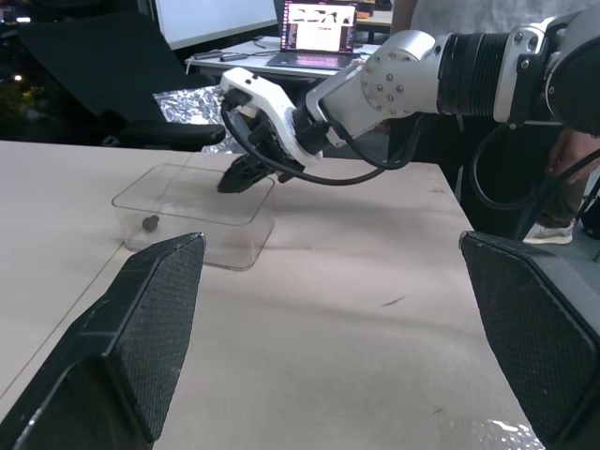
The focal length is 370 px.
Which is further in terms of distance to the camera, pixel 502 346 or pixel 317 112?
pixel 317 112

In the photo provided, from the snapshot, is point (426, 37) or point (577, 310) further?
point (426, 37)

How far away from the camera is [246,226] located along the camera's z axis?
0.353 metres

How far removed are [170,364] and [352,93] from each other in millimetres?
289

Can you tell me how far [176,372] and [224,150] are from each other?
0.862 metres

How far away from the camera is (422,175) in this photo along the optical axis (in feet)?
1.793

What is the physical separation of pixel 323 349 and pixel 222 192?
0.700 feet

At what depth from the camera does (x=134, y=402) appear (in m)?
0.062

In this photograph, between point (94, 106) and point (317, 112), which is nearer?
point (317, 112)

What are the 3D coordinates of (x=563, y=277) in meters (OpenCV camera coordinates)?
(0.049, 0.009, 0.067)

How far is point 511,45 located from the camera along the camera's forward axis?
24.3 centimetres

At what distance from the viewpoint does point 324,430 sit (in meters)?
0.235

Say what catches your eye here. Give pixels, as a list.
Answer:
- clear plastic tray [187,201]

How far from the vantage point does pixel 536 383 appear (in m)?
0.069

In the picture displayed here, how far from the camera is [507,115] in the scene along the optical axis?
26.2cm

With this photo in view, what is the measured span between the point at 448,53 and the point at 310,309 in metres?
0.228

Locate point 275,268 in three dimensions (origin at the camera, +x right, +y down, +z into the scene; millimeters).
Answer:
(-24, 42, 366)

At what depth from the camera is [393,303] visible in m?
0.328
